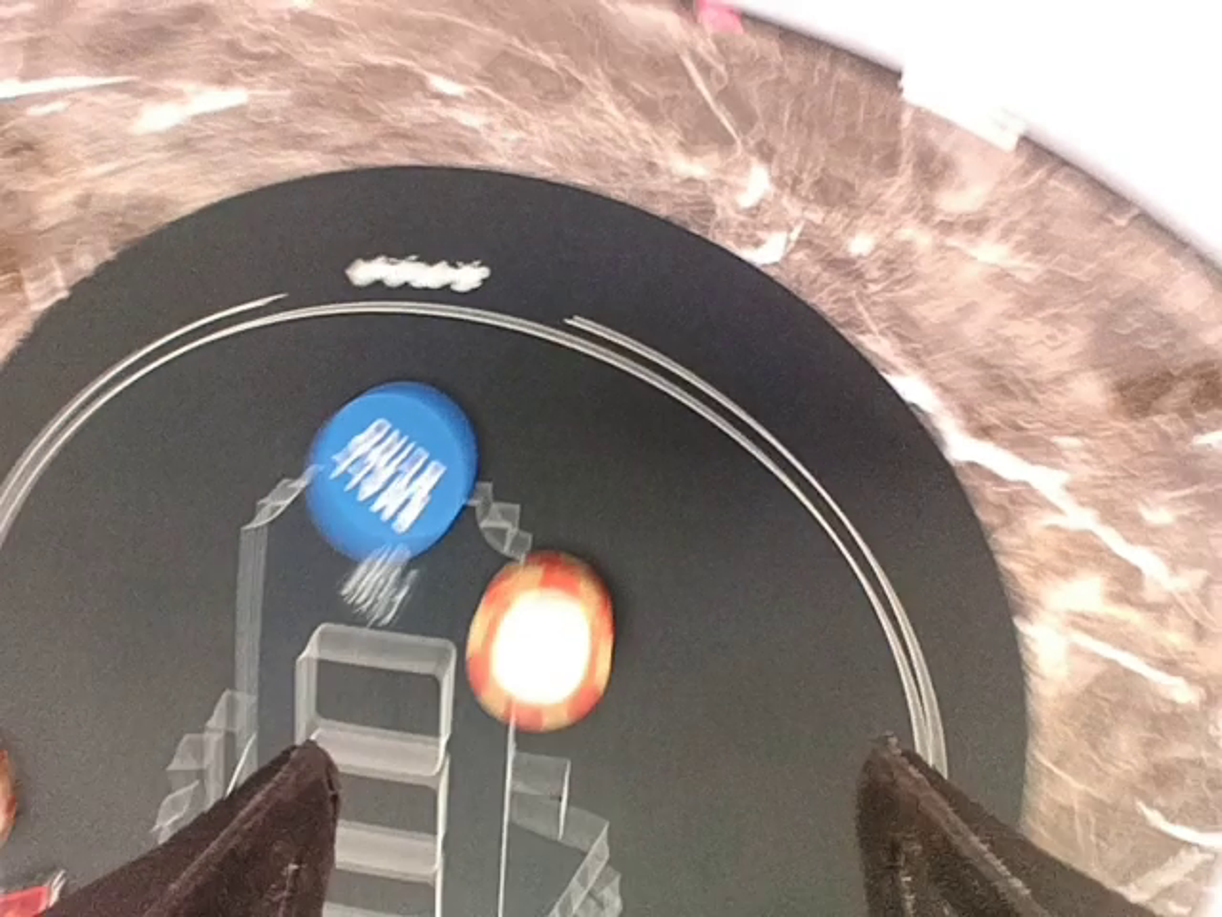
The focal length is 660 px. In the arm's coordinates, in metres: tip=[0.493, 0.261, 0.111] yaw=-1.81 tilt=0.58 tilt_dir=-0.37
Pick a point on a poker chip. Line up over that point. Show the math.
Poker chip: pixel (539, 642)
Where the gripper would land: (571, 680)
Gap right in the image: about -0.009 m
Gap up in the image: about 0.010 m
Image right, in the arm's axes = (cos(yaw), sin(yaw)) = (cos(-1.81), sin(-1.81)) = (-0.237, -0.972)
Image up, in the arm's axes = (-sin(yaw), cos(yaw)) = (0.972, -0.237)
Move = gap right * image right + gap up * image up = -0.009 * (-0.237, -0.972) + 0.010 * (0.972, -0.237) = (0.012, 0.006) m
Goal = tip + move = (0.493, 0.261) + (0.012, 0.006) = (0.505, 0.267) m
Length of the move = sqrt(0.012^2 + 0.006^2) = 0.013 m
Lined up already (within 0.02 m)? 0.013 < 0.02, so yes
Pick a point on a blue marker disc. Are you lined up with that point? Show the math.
Blue marker disc: pixel (392, 470)
Where the gripper would land: (571, 680)
Gap right in the image: about -0.054 m
Gap up in the image: about 0.060 m
Image right, in the arm's axes = (cos(yaw), sin(yaw)) = (cos(-1.81), sin(-1.81)) = (-0.237, -0.972)
Image up, in the arm's axes = (-sin(yaw), cos(yaw)) = (0.972, -0.237)
Move = gap right * image right + gap up * image up = -0.054 * (-0.237, -0.972) + 0.060 * (0.972, -0.237) = (0.071, 0.038) m
Goal = tip + move = (0.493, 0.261) + (0.071, 0.038) = (0.564, 0.299) m
Length of the move = sqrt(0.071^2 + 0.038^2) = 0.081 m
Lined up (within 0.02 m)? 0.081 >= 0.02, so no
